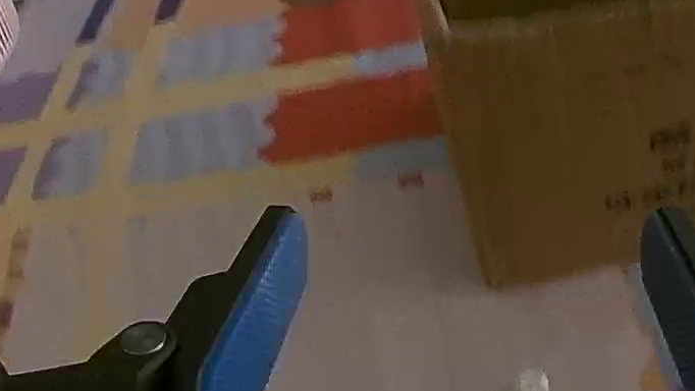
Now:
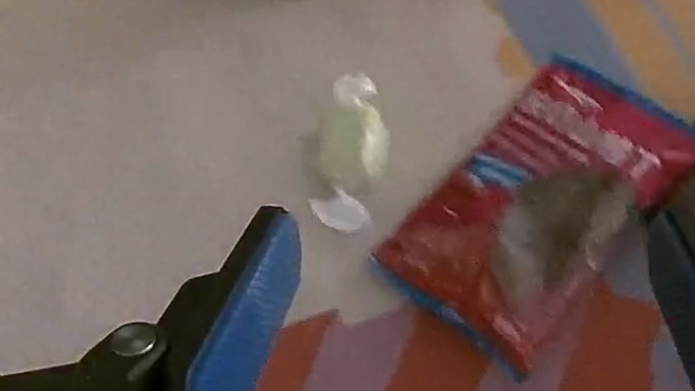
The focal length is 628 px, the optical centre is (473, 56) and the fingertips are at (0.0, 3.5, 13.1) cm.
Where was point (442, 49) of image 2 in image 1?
[603, 360]
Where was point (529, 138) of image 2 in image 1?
out of view
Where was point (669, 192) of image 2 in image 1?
out of view
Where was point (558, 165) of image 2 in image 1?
out of view
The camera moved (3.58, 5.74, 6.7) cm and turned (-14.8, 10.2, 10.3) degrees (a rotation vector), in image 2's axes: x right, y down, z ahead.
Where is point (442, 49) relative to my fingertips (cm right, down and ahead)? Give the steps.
Match in image 1: (603, 360)
Lens distortion: too large to triangulate
Estimated depth ≈ 20.3 cm
Right of the camera = (x − centre x) × depth / focal length = (442 − 473) × 20.3 / 628 = -1.0 cm
Down from the camera = (y − centre y) × depth / focal length = (49 − 56) × 20.3 / 628 = -0.2 cm
Offset = (right, down, depth) − fingertips = (-1.0, -0.2, 20.3) − (0.0, 3.5, 13.1) = (-1.0, -3.7, 7.2) cm
Is that point where the fingertips would close? no
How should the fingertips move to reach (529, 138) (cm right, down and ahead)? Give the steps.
Match in image 1: out of view, so can't triangulate
Estimated depth ≈ 16.6 cm
Right of the camera = (x − centre x) × depth / focal length = (529 − 473) × 16.6 / 628 = 1.5 cm
Down from the camera = (y − centre y) × depth / focal length = (138 − 56) × 16.6 / 628 = 2.2 cm
Offset = (right, down, depth) − fingertips = (1.5, 2.2, 16.6) − (0.0, 3.5, 13.1) = (1.5, -1.3, 3.5) cm
Is that point where the fingertips would close? no
